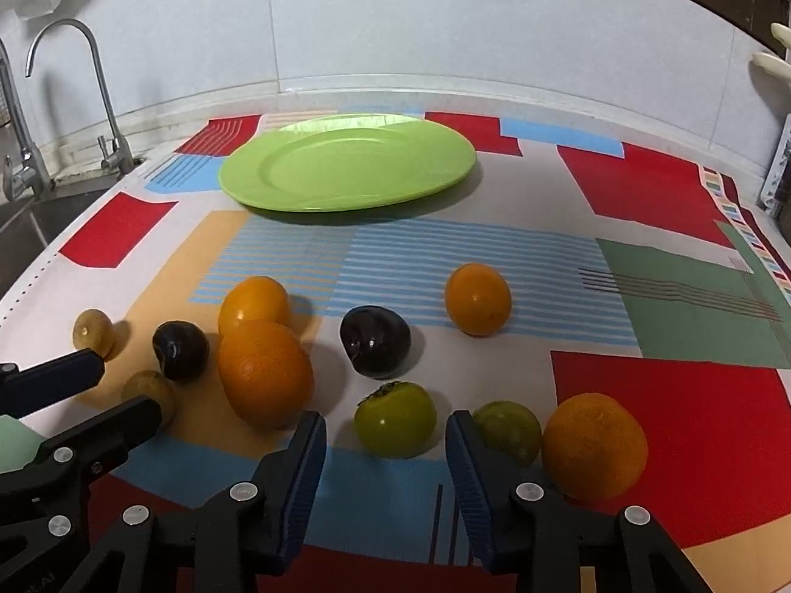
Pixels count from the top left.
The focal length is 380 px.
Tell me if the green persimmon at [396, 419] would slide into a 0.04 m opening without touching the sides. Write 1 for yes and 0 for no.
1
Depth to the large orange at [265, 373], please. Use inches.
Approximately 4.8 in
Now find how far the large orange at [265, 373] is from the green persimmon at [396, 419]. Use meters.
Approximately 0.046 m
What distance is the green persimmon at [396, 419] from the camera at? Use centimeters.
Approximately 12.1 cm
